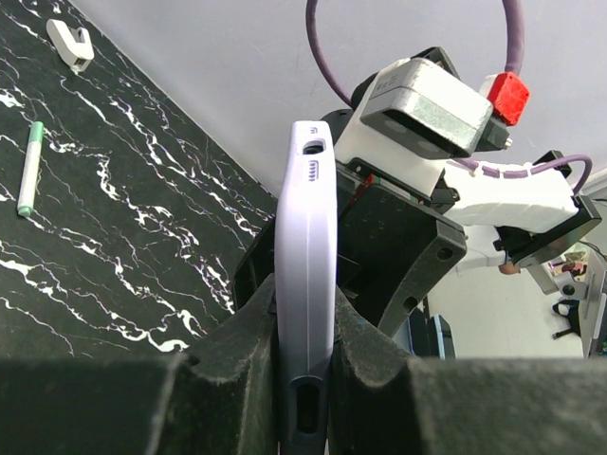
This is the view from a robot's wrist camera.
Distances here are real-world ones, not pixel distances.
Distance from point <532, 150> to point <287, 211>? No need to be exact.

770 millimetres

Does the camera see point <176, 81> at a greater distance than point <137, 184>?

Yes

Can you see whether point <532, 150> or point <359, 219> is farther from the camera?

Point <532, 150>

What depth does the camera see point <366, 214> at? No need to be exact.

209 millimetres

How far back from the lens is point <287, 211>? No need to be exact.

81 millimetres

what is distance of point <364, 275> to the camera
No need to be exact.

236 millimetres

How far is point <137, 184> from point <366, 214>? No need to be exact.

424 millimetres

